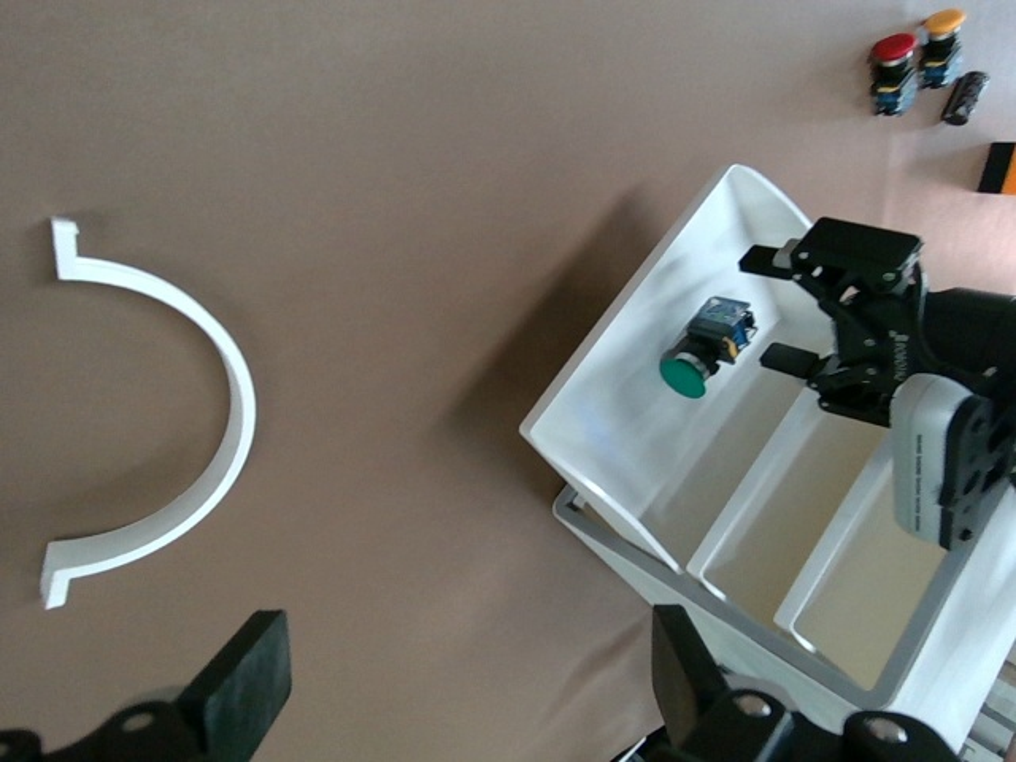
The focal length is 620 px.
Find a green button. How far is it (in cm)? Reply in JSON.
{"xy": [683, 377], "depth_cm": 44.2}
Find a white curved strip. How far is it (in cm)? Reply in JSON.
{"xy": [83, 556], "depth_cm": 31.5}
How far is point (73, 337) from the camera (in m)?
0.296
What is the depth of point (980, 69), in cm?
83.2
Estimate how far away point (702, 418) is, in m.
0.509
